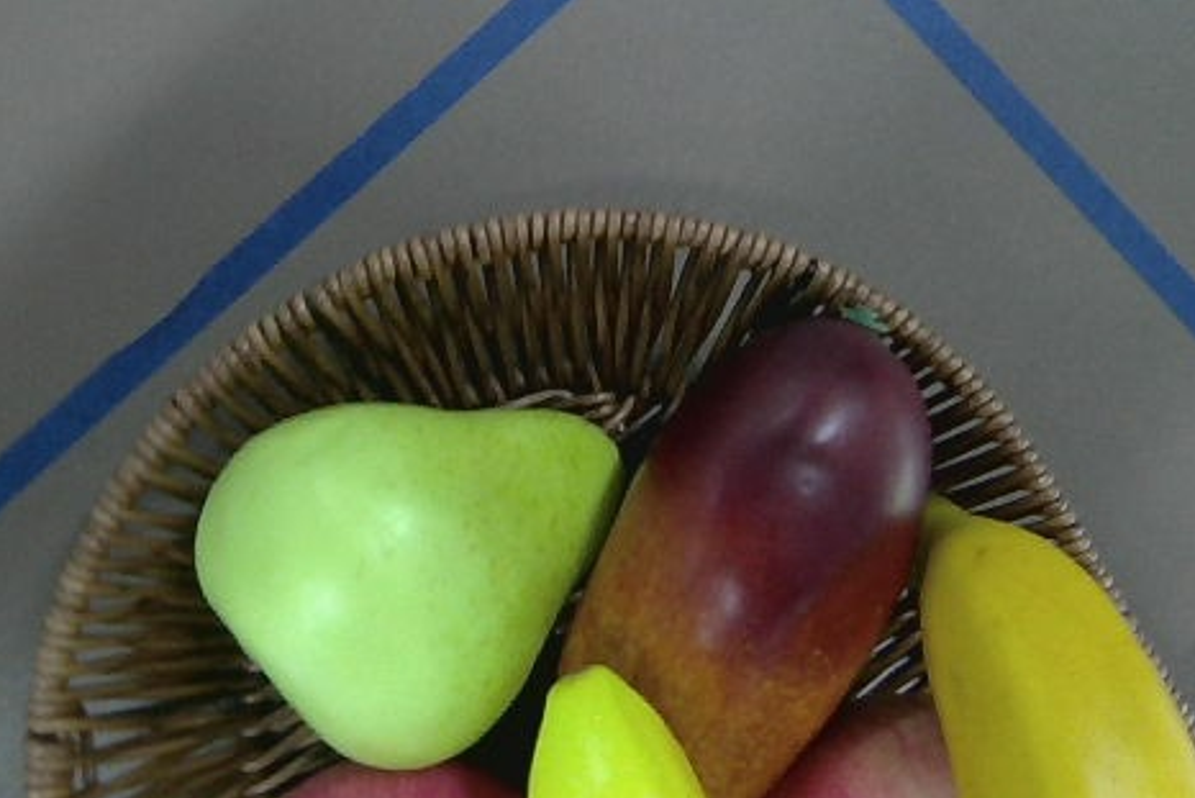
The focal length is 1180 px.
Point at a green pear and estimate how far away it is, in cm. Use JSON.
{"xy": [393, 552], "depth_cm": 22.2}
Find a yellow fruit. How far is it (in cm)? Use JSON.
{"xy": [1078, 763], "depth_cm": 19.9}
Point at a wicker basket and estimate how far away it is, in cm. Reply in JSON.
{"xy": [160, 737], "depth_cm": 26.6}
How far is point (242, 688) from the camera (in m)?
0.276
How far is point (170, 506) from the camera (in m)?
0.257
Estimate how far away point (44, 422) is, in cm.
28.7
